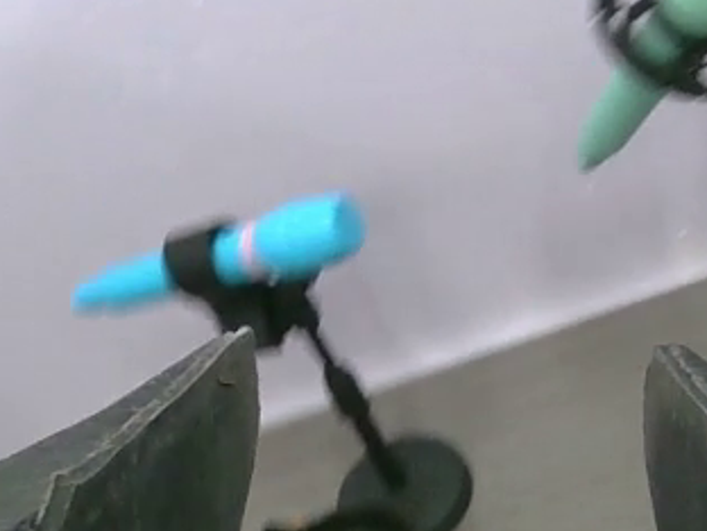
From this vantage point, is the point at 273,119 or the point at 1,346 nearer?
the point at 273,119

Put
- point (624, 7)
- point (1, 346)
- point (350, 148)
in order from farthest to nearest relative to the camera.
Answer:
1. point (1, 346)
2. point (350, 148)
3. point (624, 7)

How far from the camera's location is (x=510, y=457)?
30.25 inches

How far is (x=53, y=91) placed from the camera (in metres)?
0.742

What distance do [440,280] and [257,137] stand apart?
0.204 meters

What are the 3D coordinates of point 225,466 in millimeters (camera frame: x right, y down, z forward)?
(-18, 28, 142)

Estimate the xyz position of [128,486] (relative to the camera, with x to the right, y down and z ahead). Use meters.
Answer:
(-0.023, 0.022, 0.103)

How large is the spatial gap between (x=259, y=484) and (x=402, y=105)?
34.4cm

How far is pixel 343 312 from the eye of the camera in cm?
86.4

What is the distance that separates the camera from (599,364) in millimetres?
806

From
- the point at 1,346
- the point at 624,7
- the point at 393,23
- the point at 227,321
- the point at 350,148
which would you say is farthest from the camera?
the point at 1,346

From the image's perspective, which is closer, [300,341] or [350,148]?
[350,148]

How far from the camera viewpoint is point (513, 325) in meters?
0.871

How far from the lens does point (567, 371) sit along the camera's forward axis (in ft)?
2.675

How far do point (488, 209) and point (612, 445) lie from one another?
0.713ft

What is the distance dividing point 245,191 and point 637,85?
14.01 inches

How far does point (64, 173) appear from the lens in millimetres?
779

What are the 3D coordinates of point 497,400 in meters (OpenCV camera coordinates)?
(0.123, 0.113, 0.822)

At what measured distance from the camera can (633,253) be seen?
84.3 cm

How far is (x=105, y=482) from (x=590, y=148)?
56.5cm

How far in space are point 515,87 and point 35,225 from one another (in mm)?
394

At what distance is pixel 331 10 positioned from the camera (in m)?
0.714
